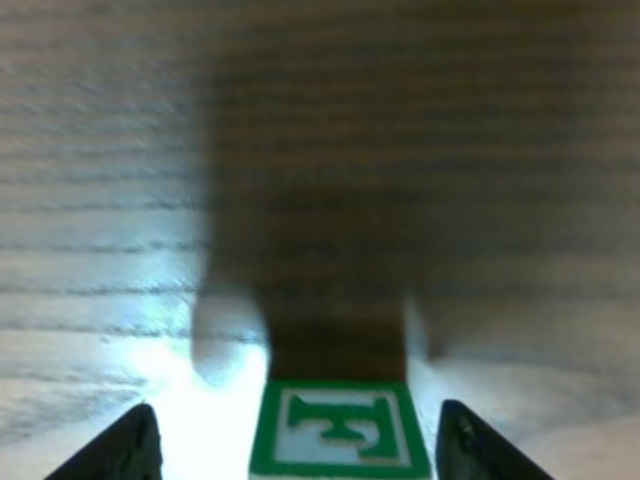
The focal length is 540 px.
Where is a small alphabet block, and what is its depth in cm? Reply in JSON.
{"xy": [339, 464], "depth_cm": 8.5}
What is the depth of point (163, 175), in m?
0.102
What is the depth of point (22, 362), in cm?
11.6
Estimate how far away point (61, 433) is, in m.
0.120
